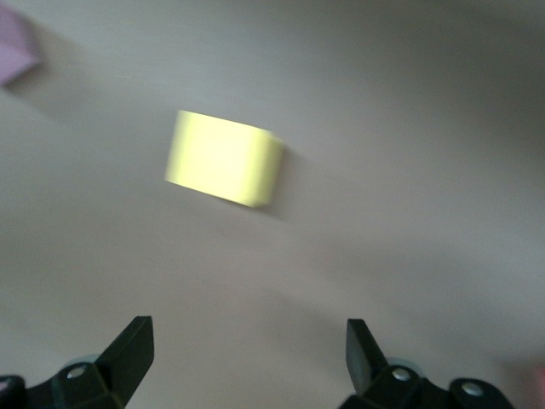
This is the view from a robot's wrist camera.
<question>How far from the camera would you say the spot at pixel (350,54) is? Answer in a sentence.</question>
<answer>The camera is 29.5 cm from the spot at pixel (350,54).</answer>
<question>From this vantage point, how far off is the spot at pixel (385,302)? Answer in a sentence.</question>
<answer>The depth is 30.3 cm.</answer>
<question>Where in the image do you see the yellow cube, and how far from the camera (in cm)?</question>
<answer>(226,158), 25.7 cm</answer>
